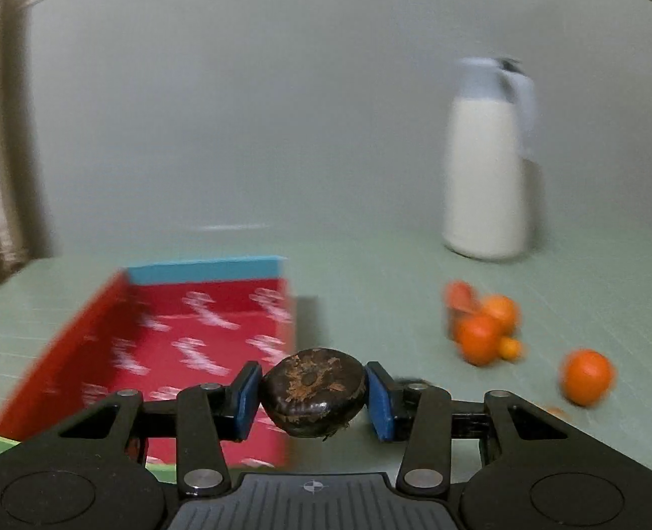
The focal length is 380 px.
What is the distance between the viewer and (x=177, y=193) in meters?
0.572

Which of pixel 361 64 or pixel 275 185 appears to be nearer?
pixel 361 64

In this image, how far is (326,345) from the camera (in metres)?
0.312

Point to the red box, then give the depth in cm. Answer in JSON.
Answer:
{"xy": [194, 350], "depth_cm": 30.2}

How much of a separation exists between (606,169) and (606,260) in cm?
20.8

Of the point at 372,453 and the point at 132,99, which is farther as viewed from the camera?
the point at 132,99

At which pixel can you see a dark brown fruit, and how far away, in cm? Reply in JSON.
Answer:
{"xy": [314, 398], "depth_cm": 11.1}

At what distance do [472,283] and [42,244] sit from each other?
0.764 m

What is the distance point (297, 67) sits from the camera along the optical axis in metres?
0.503

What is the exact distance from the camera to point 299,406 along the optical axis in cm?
11.0

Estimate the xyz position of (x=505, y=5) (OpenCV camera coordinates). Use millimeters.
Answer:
(293, -421, 450)

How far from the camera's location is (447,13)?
464 millimetres

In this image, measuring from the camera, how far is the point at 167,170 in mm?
558

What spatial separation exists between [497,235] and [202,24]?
529 mm

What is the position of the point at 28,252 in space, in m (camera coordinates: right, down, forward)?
(-0.583, -0.031, 0.572)

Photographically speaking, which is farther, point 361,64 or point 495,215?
point 361,64

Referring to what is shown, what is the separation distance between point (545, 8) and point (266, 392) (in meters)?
0.700

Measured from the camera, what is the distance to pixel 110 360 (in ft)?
0.925

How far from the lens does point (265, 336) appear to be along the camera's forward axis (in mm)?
325
